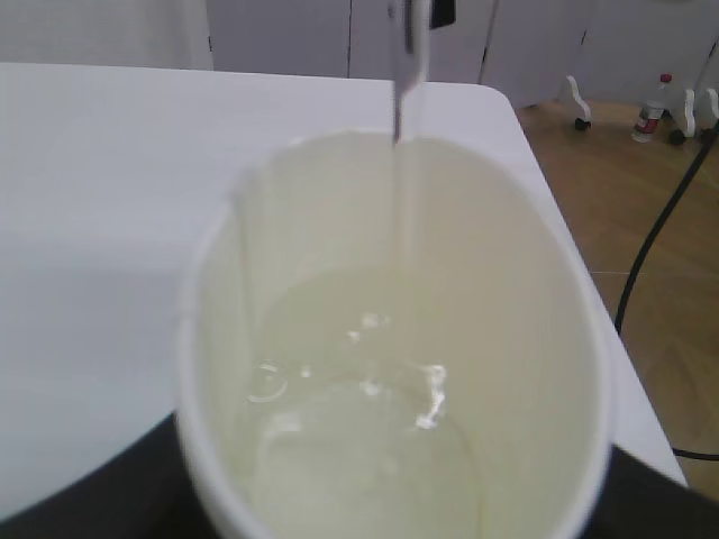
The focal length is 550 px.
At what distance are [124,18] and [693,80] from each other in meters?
1.725

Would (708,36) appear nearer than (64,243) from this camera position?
No

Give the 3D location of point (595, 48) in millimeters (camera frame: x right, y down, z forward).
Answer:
(726, -622, 1712)

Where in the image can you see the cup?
(394, 337)

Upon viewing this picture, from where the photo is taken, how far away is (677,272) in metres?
1.307

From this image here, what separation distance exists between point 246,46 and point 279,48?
0.081 meters

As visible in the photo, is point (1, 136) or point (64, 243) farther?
point (1, 136)

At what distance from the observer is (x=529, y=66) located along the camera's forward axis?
1.680 metres

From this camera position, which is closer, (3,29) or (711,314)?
(3,29)

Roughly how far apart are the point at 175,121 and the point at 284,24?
105.6 cm

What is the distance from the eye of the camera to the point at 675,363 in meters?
1.096

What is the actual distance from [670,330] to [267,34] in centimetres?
114.3

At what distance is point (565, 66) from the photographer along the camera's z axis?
1.728 metres

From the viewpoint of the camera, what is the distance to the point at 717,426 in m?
0.991

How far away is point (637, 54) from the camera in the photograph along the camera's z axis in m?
1.745

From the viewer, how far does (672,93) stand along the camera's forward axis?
5.964 feet

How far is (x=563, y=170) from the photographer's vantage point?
1627 mm

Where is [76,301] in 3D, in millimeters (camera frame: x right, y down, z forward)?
(-140, 25, 276)
